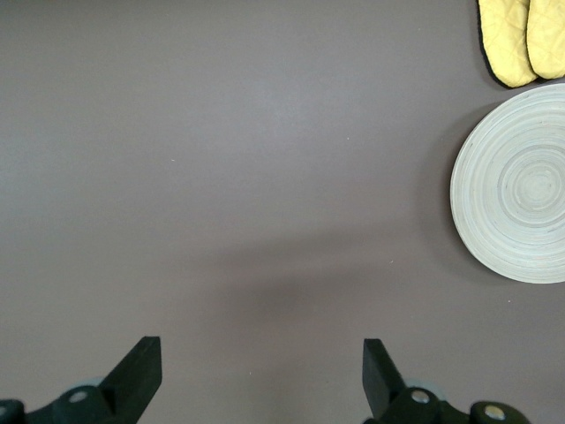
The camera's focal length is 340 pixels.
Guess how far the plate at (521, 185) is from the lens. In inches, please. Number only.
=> 20.8
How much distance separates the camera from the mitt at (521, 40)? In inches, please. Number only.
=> 19.3
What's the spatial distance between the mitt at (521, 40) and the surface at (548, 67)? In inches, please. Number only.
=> 2.2
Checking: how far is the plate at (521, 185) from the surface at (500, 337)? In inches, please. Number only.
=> 10.3
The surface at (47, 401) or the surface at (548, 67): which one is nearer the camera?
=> surface at (548, 67)
